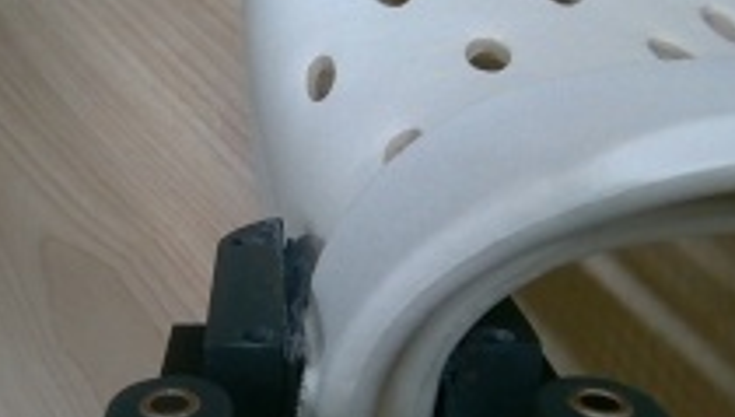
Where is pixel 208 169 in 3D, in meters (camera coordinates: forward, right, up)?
(0.200, -0.043, 0.010)

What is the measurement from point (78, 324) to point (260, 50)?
10.4cm

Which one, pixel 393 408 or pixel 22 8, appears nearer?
pixel 393 408

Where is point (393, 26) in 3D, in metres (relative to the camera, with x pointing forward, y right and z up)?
(0.100, 0.003, 0.023)

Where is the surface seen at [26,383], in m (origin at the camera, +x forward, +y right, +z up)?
(0.181, -0.086, -0.044)

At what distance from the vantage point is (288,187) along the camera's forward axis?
9.7 cm

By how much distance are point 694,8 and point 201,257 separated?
0.126 metres

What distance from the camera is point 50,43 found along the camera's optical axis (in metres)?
0.230

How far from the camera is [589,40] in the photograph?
96 mm

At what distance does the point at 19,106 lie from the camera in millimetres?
221

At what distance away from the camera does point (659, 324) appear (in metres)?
0.151

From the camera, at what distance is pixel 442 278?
68mm

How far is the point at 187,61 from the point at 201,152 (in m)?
0.032

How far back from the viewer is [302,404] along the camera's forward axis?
74 millimetres

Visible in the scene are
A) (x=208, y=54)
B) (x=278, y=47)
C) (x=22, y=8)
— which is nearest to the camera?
(x=278, y=47)

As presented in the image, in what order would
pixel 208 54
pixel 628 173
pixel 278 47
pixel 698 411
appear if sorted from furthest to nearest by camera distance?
pixel 208 54, pixel 698 411, pixel 278 47, pixel 628 173

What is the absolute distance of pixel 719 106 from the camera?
2.61 inches

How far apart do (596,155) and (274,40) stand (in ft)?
0.204

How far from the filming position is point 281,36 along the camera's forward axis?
0.112 meters

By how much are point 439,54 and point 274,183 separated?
0.028 m

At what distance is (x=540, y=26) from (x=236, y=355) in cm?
5.6

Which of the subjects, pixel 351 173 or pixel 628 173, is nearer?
pixel 628 173
